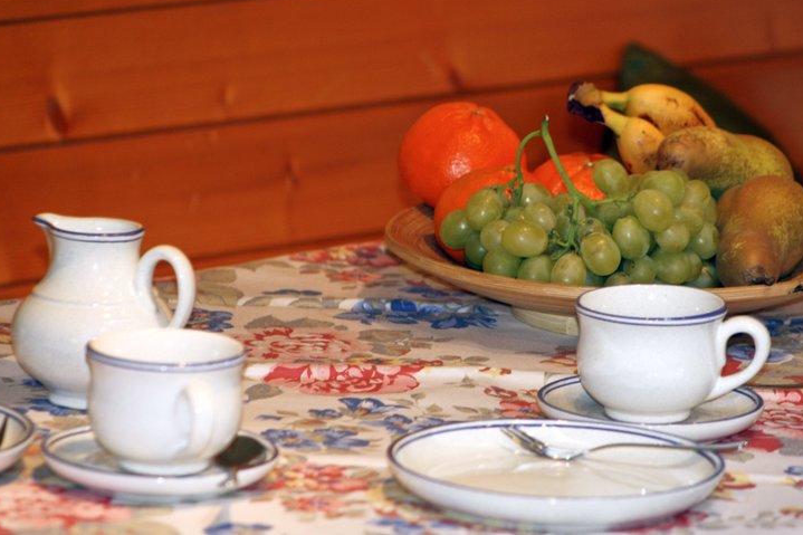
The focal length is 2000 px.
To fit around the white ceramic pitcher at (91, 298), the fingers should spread 12 cm.
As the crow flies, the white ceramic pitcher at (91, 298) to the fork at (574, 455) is 32 cm.
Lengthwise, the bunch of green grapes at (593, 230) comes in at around 20 cm.
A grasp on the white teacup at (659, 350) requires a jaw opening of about 12 cm.
